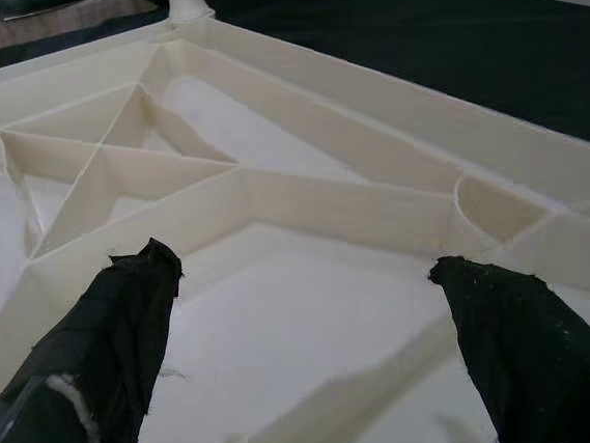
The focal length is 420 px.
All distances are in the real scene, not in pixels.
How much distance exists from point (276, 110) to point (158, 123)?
0.279 ft

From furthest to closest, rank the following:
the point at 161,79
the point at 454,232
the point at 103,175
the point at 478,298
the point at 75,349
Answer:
the point at 161,79 → the point at 103,175 → the point at 454,232 → the point at 478,298 → the point at 75,349

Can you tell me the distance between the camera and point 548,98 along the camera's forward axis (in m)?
0.277

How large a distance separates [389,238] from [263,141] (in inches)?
4.59

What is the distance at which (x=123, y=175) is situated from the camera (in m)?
0.235

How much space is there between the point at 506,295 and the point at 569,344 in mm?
15

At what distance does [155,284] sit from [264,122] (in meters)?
0.219

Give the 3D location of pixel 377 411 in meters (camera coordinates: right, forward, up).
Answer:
(0.025, 0.129, -0.058)

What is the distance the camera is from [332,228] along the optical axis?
0.656 ft

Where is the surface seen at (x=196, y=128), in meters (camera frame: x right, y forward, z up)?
(-0.069, 0.291, 0.065)

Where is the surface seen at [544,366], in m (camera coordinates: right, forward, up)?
(0.039, 0.066, -0.023)

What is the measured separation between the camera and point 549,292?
0.075 m

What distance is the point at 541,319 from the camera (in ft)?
0.224

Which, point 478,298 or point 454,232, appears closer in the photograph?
point 478,298

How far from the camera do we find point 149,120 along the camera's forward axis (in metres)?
0.299

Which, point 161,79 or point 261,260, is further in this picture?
point 161,79

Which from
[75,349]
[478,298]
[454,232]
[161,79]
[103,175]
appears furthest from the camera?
[161,79]

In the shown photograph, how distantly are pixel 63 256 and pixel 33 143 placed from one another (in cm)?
12.6

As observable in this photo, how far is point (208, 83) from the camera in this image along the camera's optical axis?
1.157ft

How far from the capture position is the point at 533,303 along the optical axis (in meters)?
0.071

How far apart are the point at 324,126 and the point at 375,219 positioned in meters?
0.087

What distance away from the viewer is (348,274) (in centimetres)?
18.2

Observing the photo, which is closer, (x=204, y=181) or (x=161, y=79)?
(x=204, y=181)
